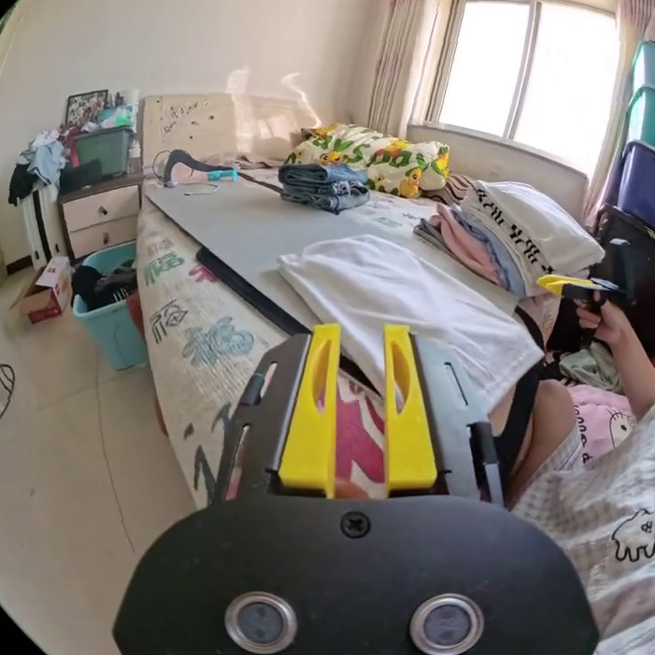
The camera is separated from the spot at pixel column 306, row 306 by 423 millimetres.
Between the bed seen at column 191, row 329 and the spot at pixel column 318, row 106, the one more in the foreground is the bed seen at column 191, row 329.
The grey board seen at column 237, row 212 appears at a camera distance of 840 millimetres.
